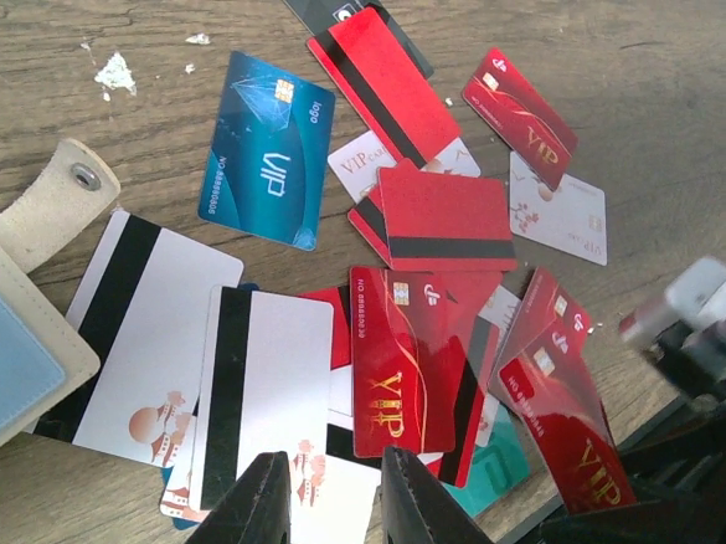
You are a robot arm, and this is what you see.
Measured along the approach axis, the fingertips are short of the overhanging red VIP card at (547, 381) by 10.2 cm.
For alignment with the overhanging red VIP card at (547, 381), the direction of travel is right.
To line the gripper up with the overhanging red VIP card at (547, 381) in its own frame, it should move 9.1 cm right and 4.6 cm down.
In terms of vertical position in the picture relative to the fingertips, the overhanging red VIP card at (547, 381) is further up.
